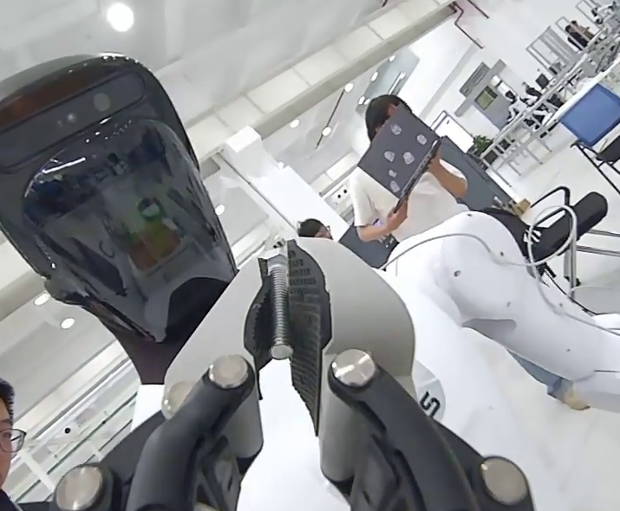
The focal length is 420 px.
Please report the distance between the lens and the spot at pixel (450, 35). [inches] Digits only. 249.5
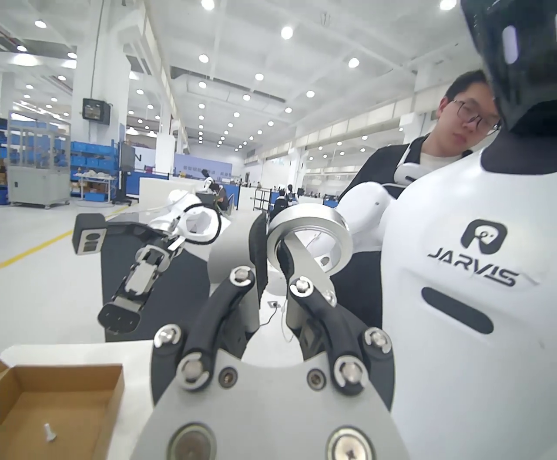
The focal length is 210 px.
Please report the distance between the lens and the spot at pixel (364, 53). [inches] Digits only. 170.2
